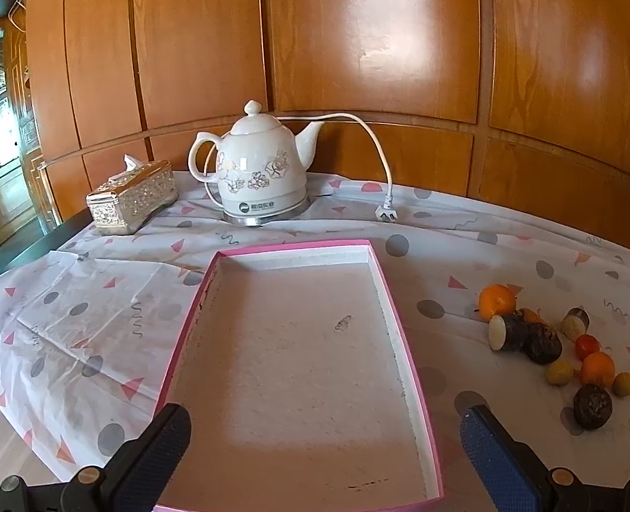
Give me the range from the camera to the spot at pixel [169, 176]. about 0.640 m
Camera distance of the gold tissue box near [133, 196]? about 0.552 m
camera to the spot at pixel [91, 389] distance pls about 0.243 m
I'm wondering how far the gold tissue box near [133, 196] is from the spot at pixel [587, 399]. about 0.730 m
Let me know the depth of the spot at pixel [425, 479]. about 0.163 m
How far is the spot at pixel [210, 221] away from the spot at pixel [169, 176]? about 0.196 m
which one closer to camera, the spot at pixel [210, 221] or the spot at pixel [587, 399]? the spot at pixel [587, 399]
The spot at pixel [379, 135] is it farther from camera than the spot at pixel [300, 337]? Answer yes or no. yes
